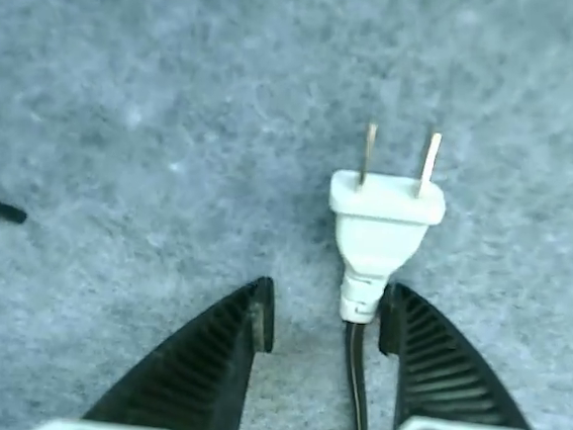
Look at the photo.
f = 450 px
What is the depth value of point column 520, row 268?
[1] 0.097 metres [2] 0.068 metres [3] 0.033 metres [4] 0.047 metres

1

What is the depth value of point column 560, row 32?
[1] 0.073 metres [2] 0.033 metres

1

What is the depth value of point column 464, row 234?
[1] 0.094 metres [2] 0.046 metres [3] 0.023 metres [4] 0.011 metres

1

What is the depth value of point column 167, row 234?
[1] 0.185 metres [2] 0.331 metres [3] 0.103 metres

3

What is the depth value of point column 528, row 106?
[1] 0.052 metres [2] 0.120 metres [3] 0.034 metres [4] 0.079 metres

4

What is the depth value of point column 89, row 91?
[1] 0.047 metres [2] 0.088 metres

2

